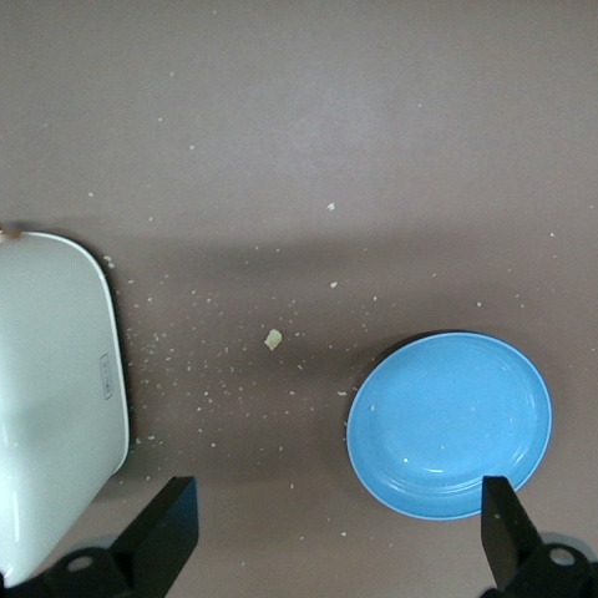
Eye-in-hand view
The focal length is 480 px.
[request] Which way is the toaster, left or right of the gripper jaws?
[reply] left
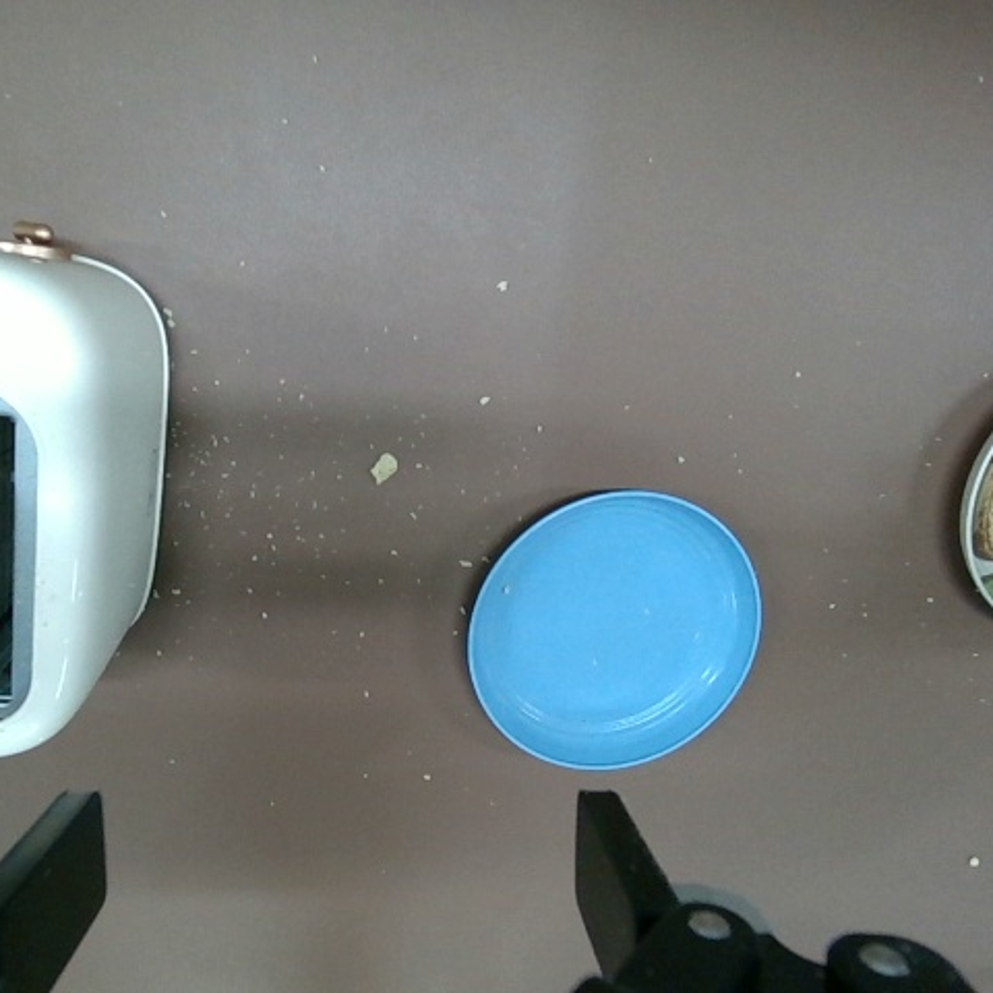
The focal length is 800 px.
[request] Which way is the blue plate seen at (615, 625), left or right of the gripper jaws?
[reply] right
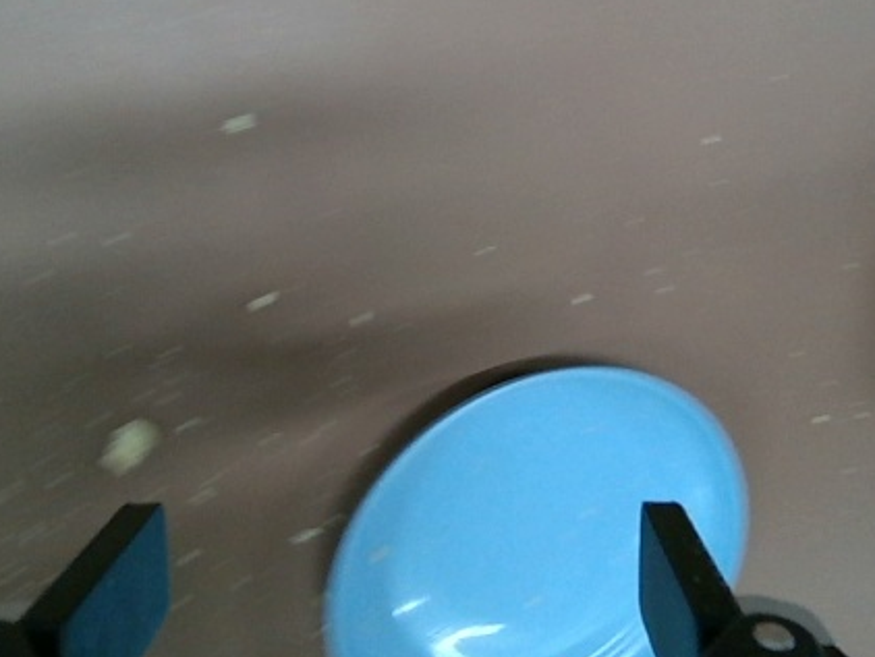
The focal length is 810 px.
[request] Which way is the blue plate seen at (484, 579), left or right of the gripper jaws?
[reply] right
